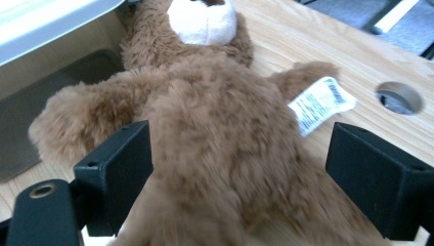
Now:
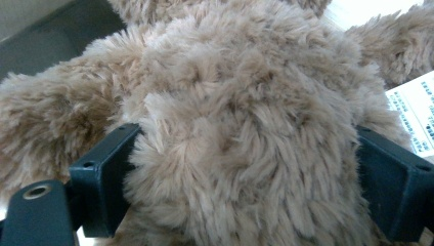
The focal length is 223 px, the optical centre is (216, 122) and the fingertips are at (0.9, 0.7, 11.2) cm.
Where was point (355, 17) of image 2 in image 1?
[266, 73]
